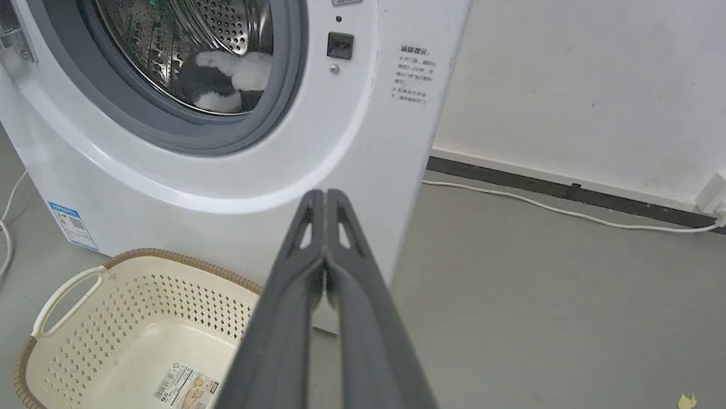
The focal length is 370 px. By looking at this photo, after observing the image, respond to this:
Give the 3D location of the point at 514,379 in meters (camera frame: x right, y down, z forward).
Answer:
(0.237, 0.276, 0.623)

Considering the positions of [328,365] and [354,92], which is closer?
[354,92]

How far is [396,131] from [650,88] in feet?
2.305

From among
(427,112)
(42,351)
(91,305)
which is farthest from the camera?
(91,305)

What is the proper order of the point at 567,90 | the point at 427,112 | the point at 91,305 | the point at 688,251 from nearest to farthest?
the point at 427,112
the point at 91,305
the point at 567,90
the point at 688,251

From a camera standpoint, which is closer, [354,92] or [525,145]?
[354,92]

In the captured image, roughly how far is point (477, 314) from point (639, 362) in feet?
0.886

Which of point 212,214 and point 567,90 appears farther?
point 567,90

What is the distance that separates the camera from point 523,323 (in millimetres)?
698

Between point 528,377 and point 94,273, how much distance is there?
2.220ft

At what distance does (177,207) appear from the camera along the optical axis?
47.9 centimetres

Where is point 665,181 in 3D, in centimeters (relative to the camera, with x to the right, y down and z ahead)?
(66.9, -5.3, 87.6)

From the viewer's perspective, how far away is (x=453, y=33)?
27.1cm

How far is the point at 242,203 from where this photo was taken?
0.458 meters

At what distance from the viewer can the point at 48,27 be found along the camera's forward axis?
359 millimetres

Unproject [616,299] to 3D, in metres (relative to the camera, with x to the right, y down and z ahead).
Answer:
(0.482, 0.180, 0.764)

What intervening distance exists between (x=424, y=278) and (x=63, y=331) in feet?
1.956

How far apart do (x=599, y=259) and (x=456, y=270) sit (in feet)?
1.049

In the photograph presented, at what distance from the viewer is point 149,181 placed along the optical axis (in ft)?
1.581

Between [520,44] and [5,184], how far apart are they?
4.009ft

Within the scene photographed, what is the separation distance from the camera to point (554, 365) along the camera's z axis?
0.650m

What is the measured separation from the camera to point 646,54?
0.720 m

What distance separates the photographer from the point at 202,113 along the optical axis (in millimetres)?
492
